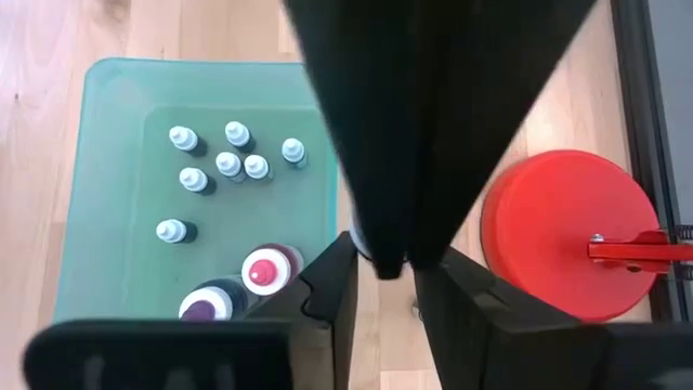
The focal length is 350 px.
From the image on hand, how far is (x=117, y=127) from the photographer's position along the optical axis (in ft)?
1.00

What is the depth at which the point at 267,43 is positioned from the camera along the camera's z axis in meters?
0.34

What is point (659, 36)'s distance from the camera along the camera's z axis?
1.106 feet

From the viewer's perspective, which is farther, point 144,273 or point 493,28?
point 144,273

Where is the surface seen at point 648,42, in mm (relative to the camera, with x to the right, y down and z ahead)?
(290, -147, 335)

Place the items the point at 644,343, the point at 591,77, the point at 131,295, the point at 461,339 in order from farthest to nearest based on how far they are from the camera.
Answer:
the point at 591,77 > the point at 131,295 > the point at 461,339 > the point at 644,343

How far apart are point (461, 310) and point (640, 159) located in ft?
1.18

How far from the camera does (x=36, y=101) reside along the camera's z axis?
12.52 inches

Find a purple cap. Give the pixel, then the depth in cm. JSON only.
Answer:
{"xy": [200, 309], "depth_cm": 19.9}

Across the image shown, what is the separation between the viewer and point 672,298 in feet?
0.96

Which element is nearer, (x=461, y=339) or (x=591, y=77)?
(x=461, y=339)

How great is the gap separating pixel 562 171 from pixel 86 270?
0.41 metres

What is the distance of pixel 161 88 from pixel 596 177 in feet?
1.24

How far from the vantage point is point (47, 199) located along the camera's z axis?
304 mm

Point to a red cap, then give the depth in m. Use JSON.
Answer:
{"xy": [260, 270], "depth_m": 0.204}

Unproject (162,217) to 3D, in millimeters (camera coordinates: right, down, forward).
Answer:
(-160, 19, 306)

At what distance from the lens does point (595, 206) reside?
29.4cm

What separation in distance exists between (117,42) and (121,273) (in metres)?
0.21

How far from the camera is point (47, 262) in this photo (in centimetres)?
29.6
